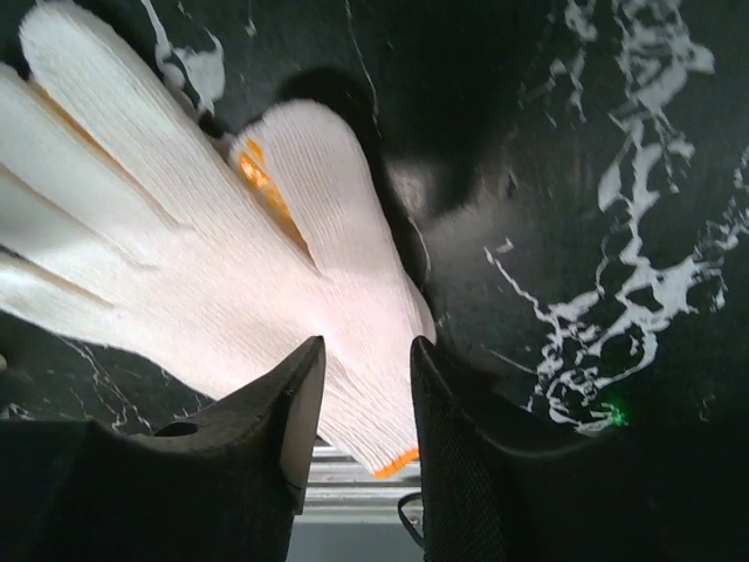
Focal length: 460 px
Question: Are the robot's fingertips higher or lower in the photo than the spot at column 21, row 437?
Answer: higher

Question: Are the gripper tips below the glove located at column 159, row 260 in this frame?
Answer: yes

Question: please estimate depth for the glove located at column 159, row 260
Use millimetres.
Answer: 177 millimeters

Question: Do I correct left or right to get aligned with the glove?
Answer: left

